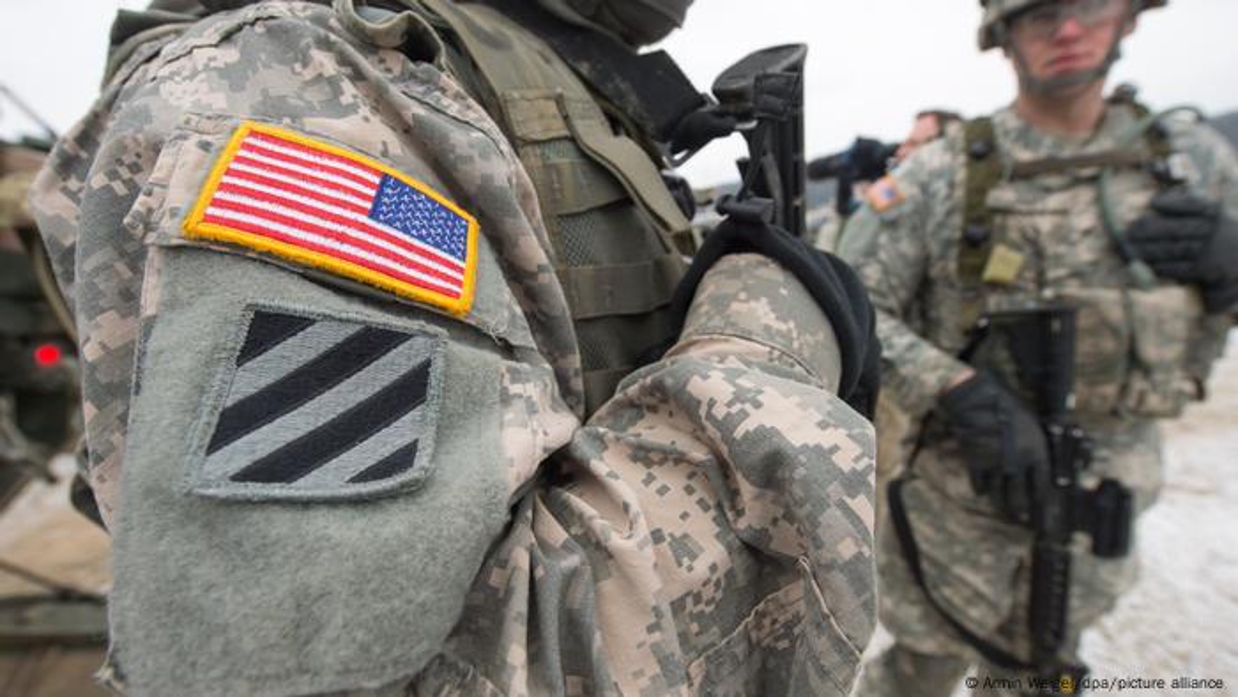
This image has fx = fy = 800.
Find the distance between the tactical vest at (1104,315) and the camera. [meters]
The scene depth at the tactical vest at (1104,315) is 1.30 meters.
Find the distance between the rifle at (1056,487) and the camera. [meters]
The scene depth at the rifle at (1056,487) is 1.31 meters.
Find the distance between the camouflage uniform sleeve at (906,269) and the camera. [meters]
The scene depth at the camouflage uniform sleeve at (906,269) is 1.41 meters.
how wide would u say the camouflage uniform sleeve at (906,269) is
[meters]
In reality, the camouflage uniform sleeve at (906,269) is 0.16 meters wide.
